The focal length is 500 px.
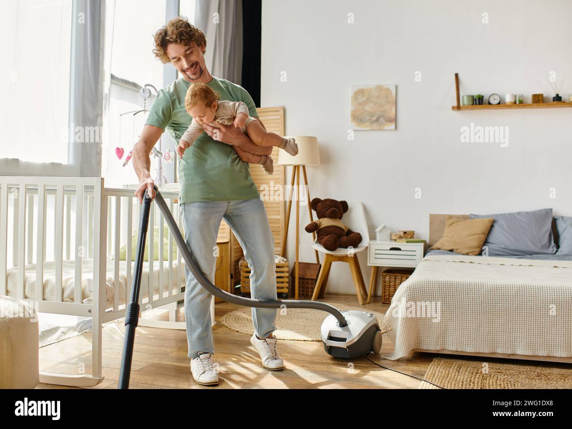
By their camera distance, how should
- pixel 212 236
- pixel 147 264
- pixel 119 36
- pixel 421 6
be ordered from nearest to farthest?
1. pixel 212 236
2. pixel 147 264
3. pixel 119 36
4. pixel 421 6

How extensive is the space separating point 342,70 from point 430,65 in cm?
70

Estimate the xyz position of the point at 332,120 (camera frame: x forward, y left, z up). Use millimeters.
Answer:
(4162, -391, 787)

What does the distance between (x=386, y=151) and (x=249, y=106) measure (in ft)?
7.07

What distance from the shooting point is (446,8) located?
3.89m

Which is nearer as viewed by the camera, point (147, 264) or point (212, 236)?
point (212, 236)

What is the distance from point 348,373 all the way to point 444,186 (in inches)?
88.5

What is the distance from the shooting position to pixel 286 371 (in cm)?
209

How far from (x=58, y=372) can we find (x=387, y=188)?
279 cm

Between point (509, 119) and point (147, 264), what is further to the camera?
point (509, 119)

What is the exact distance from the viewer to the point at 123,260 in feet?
9.09

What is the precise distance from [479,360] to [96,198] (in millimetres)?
1837

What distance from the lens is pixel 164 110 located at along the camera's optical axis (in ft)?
6.20

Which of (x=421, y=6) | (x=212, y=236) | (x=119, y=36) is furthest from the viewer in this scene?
(x=421, y=6)

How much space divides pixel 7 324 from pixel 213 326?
5.34 ft

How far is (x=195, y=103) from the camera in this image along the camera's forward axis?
1716 mm

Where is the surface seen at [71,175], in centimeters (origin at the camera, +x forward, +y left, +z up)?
(279, 120, 22)

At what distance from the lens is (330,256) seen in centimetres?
373

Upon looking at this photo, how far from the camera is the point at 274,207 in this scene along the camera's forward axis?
14.1 ft

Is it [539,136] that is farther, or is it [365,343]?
[539,136]

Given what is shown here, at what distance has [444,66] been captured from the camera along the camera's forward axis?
390cm

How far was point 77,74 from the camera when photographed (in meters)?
2.81

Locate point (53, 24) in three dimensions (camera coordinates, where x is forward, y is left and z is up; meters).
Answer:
(2.67, 1.25, 1.02)
